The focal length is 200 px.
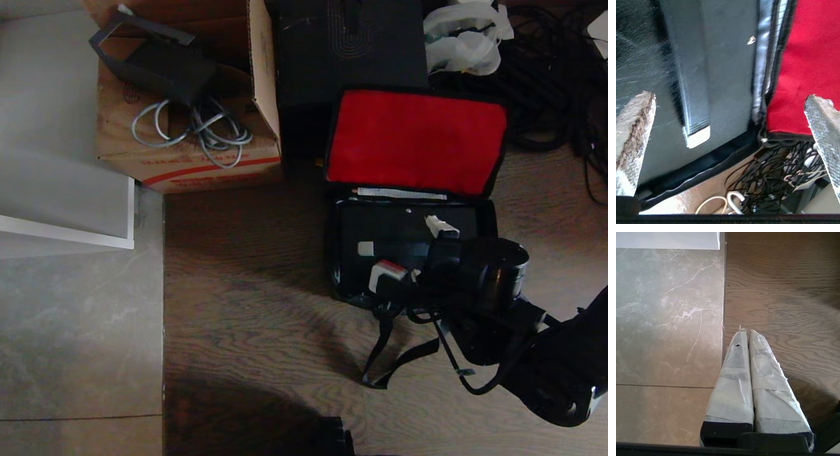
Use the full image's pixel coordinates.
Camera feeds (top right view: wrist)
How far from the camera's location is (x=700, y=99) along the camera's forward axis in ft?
0.600

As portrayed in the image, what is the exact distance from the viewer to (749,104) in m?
0.242

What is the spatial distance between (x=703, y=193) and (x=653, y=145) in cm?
44.1

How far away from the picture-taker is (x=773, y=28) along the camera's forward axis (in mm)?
191

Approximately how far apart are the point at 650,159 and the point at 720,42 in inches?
5.11

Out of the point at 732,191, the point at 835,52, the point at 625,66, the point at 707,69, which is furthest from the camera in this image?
the point at 732,191

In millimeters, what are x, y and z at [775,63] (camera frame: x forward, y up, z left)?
(225, 53, -52)

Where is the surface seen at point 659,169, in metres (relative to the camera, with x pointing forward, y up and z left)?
(0.208, -0.061, 0.073)

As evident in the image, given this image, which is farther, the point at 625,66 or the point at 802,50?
the point at 802,50

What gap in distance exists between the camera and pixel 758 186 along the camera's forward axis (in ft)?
2.538

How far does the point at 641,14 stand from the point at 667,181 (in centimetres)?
17.2

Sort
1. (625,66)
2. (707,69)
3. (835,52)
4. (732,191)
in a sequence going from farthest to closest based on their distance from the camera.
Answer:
(732,191) > (835,52) > (707,69) > (625,66)

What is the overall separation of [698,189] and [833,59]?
46.6 centimetres

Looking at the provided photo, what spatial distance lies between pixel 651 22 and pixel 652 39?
0.41 inches

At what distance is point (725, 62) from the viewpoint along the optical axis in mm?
181

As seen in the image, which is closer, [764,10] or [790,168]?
[764,10]

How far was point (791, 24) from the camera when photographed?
198 millimetres

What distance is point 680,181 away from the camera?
22.6 cm

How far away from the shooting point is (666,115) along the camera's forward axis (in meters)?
0.175

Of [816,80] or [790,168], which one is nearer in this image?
[816,80]

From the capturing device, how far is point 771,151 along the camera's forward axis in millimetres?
657

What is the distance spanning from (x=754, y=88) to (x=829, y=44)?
0.085 metres

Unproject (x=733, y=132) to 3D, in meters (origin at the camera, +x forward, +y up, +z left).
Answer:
(0.254, -0.026, -0.007)
